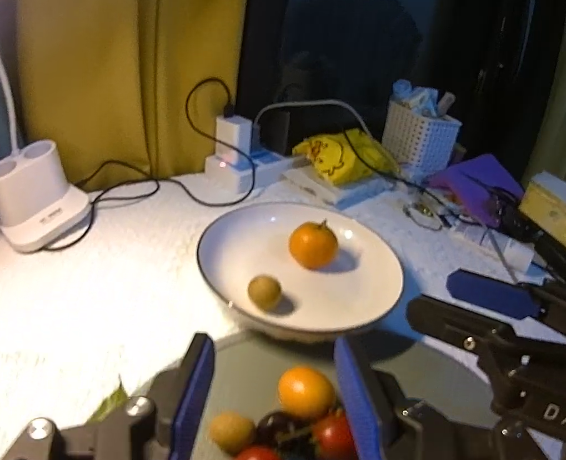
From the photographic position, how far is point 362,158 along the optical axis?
430mm

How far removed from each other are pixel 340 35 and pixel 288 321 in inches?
21.43

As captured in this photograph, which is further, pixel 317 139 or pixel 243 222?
pixel 317 139

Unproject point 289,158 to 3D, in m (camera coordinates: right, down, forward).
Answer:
(0.010, -0.101, 0.472)

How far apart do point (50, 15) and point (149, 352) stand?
0.336m

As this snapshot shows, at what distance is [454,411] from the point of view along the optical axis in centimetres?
20.0

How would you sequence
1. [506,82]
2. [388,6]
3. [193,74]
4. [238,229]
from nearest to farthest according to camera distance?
[238,229] < [193,74] < [388,6] < [506,82]

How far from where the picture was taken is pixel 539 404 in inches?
3.05

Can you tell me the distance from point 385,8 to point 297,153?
0.437 m

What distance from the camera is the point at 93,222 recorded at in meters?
0.330

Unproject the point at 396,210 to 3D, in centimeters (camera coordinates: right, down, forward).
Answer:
(15.4, -2.8, 44.2)

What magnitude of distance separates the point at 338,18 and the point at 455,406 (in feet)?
2.004

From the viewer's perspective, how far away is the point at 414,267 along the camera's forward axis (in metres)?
0.345

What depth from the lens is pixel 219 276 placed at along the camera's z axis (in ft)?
0.891

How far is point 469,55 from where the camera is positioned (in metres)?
0.860

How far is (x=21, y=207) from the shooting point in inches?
11.05

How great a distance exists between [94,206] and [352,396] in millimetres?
357

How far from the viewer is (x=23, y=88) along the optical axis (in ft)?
0.879

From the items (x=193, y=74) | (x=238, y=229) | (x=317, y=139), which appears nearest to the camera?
(x=238, y=229)

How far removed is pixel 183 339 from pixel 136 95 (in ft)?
0.900

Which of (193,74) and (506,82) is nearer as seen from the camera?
(193,74)

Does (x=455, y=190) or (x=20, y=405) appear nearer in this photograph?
(x=20, y=405)

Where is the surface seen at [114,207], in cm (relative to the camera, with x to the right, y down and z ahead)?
(-19.4, -2.9, 36.1)
